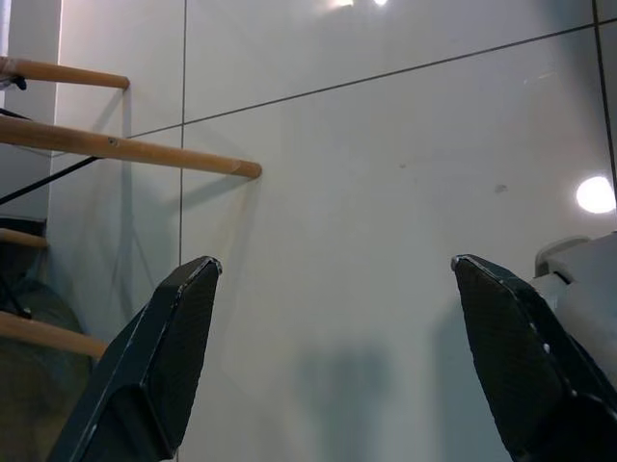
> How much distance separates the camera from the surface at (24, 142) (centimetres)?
Roughly 38.8 cm.
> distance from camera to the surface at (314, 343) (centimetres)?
It's 53.5 cm away.
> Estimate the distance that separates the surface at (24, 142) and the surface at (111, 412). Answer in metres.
Roughly 0.425 m in a straight line.
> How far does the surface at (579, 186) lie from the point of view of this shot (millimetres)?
I'd say 414 mm.
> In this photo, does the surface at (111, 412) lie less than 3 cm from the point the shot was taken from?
No.
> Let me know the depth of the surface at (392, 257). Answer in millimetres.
About 498 mm.
